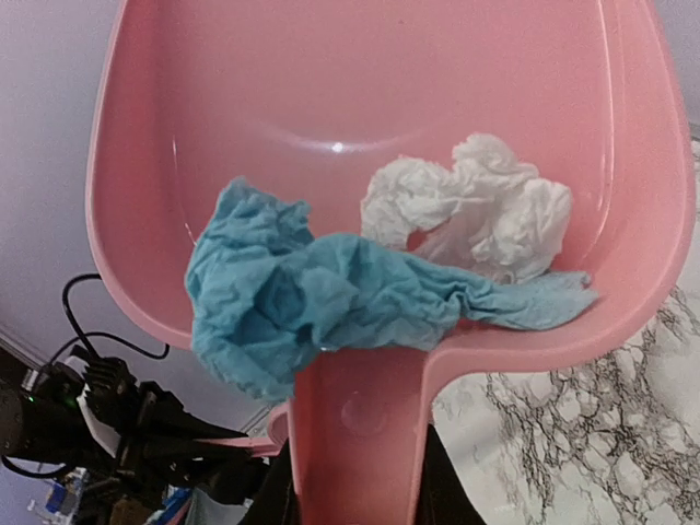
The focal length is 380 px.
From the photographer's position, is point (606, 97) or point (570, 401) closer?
point (606, 97)

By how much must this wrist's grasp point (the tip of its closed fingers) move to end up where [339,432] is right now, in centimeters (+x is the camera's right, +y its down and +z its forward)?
(-0.1, -2.0, -2.9)

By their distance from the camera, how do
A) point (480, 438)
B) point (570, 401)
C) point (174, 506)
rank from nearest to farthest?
point (570, 401) < point (480, 438) < point (174, 506)

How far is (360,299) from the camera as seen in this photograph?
0.216 ft

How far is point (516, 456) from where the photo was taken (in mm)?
301

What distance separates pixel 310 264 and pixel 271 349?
1.7 cm

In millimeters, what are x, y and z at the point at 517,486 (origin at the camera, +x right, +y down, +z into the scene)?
(164, 210, 280)

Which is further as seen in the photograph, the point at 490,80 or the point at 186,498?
the point at 186,498

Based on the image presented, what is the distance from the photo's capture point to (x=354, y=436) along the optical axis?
6.4cm

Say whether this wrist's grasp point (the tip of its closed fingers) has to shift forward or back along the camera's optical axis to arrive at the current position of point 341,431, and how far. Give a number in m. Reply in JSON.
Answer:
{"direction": "back", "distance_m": 0.030}

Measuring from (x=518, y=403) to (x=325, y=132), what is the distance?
35.5 centimetres

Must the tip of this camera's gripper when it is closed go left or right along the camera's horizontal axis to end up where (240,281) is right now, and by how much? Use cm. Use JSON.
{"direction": "left", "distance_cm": 1.8}

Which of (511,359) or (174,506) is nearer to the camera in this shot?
(511,359)

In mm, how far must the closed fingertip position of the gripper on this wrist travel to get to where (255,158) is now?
82

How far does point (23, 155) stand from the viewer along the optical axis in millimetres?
428

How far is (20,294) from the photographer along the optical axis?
525 mm

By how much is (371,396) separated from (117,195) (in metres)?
0.076

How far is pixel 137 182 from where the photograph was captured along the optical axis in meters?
0.086

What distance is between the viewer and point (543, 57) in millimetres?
77

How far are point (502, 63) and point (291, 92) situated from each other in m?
0.055

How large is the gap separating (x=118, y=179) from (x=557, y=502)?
36.9cm

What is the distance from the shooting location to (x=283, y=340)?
5.9cm

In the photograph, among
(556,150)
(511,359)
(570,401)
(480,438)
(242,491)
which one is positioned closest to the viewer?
(511,359)

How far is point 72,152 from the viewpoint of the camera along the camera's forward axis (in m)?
0.448

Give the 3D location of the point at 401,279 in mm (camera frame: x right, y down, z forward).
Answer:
(11, 4, 68)

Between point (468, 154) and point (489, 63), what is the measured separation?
27mm

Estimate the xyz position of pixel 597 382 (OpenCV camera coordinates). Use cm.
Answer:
(23.7, 11.3, 28.1)
